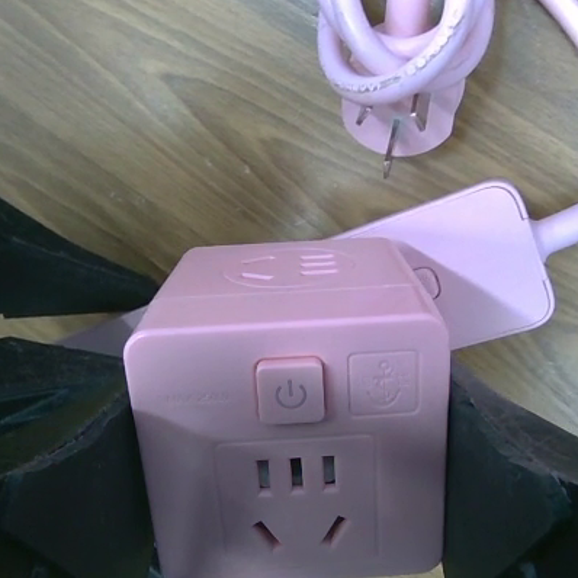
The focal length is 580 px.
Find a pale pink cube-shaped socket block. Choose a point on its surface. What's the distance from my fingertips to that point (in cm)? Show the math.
Where the fingertips would meet: pixel (299, 360), depth ~ 14.9 cm
Pale pink cube-shaped socket block: pixel (289, 362), depth ~ 10.1 cm
Ahead = object depth - fingertip depth = 10.1 - 14.9 = -4.8 cm
Right of the fingertips ~ 0.0 cm
Down from the fingertips ~ -0.6 cm
Total distance = sqrt(ahead**2 + right**2 + down**2) = sqrt((-4.8)**2 + 0.0**2 + (-0.6)**2) = 4.8 cm
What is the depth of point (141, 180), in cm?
22.2
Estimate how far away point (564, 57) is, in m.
0.164
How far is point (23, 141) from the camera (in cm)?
23.6
